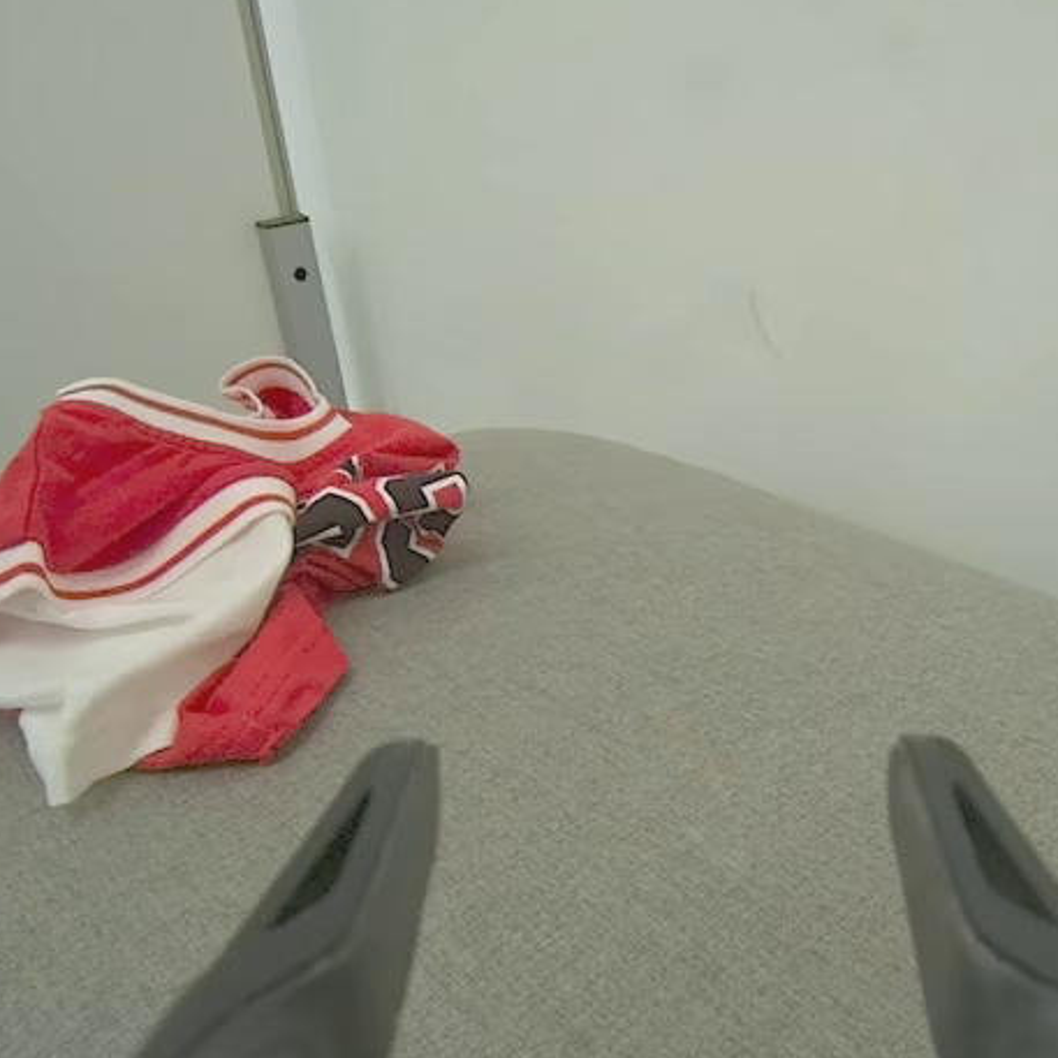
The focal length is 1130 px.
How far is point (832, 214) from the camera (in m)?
0.586
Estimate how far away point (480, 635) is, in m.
0.366
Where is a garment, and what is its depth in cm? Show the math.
Location: (103, 589)
Edge pixels: (28, 440), (329, 686)
Span in pixels = √((329 - 28)² + (686 - 440)²) = 389 px
Actual span ≈ 11.4 cm
Depth = focal length · actual span / span in pixels = 1130 · 11.4 / 389 = 33.1 cm
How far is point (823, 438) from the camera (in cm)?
64.8
